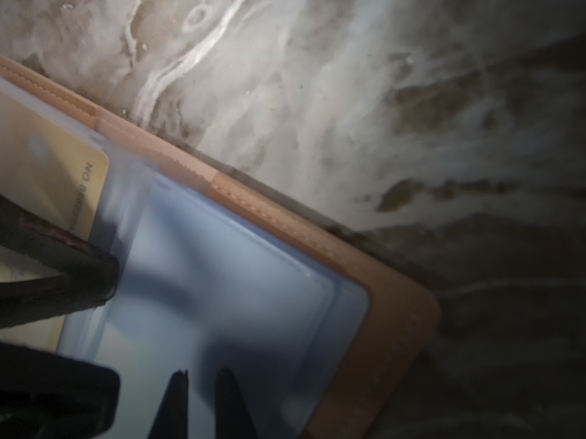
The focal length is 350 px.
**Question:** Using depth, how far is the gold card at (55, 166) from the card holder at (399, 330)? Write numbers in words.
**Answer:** eleven centimetres

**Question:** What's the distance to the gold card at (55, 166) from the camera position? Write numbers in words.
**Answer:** ten centimetres

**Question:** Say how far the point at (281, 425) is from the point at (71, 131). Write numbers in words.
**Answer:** ten centimetres

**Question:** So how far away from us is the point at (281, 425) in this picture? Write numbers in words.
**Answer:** ten centimetres

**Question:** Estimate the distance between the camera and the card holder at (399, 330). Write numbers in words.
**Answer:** nine centimetres

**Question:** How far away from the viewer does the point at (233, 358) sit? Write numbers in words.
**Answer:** ten centimetres

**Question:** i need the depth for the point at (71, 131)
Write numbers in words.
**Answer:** ten centimetres

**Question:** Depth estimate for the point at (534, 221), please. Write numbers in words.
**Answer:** eight centimetres

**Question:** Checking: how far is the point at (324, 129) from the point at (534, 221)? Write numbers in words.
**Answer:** four centimetres

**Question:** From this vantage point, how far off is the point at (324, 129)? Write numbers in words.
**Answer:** nine centimetres

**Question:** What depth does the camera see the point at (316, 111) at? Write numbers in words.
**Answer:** nine centimetres

